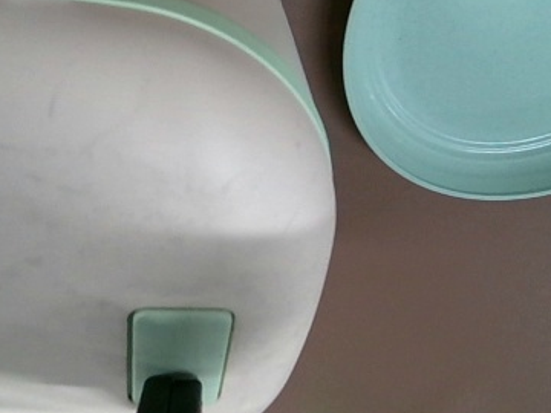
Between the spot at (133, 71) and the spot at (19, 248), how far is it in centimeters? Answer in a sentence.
It's about 4.5cm.

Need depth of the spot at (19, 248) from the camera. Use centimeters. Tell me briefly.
Approximately 11.9cm.

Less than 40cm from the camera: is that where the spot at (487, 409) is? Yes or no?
no

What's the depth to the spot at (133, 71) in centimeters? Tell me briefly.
10.9cm, roughly.

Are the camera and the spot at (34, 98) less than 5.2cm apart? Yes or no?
no

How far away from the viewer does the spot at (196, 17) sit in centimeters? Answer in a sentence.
The depth is 12.0cm.

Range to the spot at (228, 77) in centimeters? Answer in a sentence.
That's 11.7cm.

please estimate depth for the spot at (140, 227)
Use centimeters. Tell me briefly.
Somewhere near 12.0cm.

